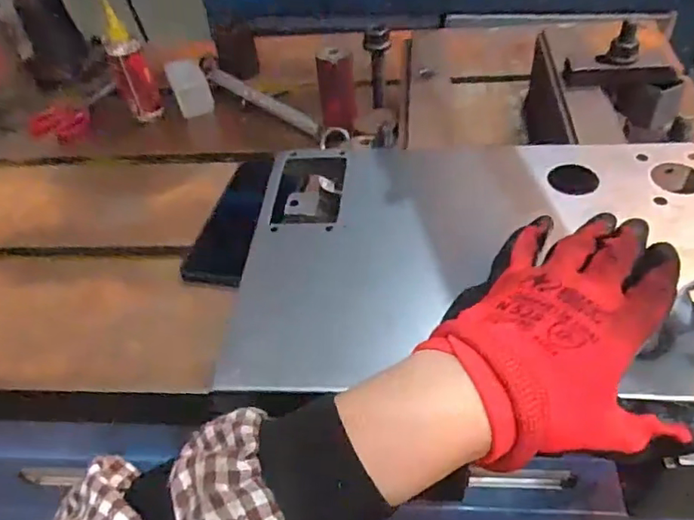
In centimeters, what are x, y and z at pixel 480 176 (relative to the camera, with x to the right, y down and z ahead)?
(9.1, -5.6, 37.7)

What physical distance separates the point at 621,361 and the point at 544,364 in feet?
0.14

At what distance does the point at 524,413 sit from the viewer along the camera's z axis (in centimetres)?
21.2

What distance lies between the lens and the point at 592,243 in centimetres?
29.1

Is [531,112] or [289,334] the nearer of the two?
[289,334]

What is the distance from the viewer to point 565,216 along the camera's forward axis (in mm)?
335

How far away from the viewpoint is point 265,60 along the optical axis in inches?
30.96

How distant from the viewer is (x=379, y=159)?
1.339 ft

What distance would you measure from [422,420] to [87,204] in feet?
1.73

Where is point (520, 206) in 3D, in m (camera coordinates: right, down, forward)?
(0.111, -0.034, 0.351)

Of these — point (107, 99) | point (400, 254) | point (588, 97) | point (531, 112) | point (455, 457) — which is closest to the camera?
point (455, 457)

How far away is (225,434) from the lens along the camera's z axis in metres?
0.23

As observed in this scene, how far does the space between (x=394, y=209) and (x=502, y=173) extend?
0.08m

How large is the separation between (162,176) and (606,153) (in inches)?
19.63

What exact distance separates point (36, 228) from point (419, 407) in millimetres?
508

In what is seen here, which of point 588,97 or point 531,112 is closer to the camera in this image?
point 588,97

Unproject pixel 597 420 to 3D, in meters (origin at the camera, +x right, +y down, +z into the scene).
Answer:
(0.107, 0.068, 0.230)

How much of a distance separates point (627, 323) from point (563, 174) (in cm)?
15.5

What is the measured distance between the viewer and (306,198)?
0.49 meters

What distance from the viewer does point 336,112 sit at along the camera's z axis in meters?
0.62

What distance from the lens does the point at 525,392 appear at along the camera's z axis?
212 millimetres

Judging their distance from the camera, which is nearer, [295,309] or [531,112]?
[295,309]

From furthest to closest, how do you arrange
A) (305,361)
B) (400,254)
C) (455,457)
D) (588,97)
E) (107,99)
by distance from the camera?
(107,99) > (588,97) > (400,254) > (305,361) > (455,457)
